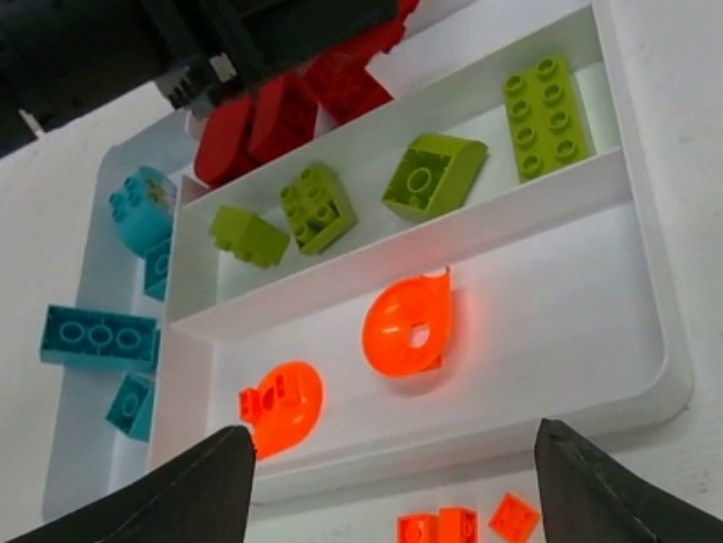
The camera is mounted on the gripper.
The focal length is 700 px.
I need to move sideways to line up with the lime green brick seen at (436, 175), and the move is 1.5 cm right.
